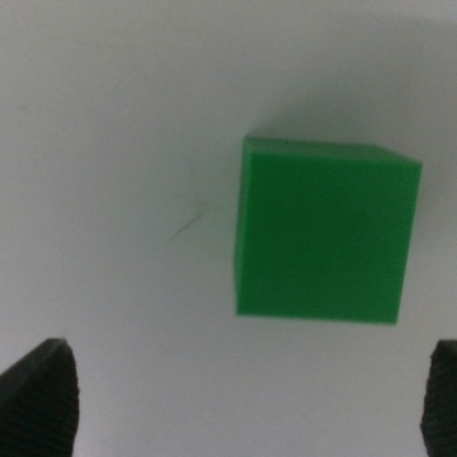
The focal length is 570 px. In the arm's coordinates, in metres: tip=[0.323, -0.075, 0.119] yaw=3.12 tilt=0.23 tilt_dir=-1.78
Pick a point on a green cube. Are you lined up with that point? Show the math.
Green cube: pixel (328, 194)
Spot straight below the gripper: (226, 283)
Error right in the image ≈ 0.025 m
Error up in the image ≈ 0.037 m
Image right, in the arm's axes = (cos(yaw), sin(yaw)) = (cos(3.12), sin(3.12)) = (-1.000, 0.022)
Image up, in the arm's axes = (-sin(yaw), cos(yaw)) = (-0.022, -1.000)
Move = error right × image right + error up × image up = 0.025 × (-1.000, 0.022) + 0.037 × (-0.022, -1.000) = (-0.026, -0.036) m
New position = tip + move = (0.323, -0.075) + (-0.026, -0.036) = (0.297, -0.111) m
Length of the move = √((-0.026)² + (-0.036)²) = 0.044 m
Lined up (within 0.02 m)? 0.044 ≥ 0.02, so no
